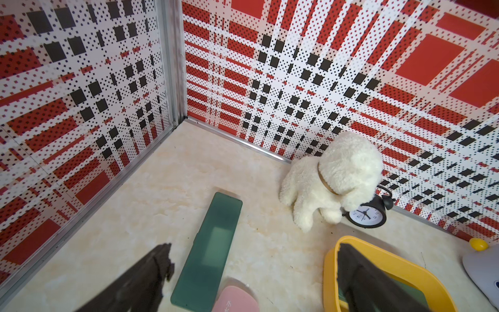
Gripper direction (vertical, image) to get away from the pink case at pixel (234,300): up.
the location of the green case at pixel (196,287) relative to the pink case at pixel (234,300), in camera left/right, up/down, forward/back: 0.06 m left, 0.03 m up and 0.01 m back
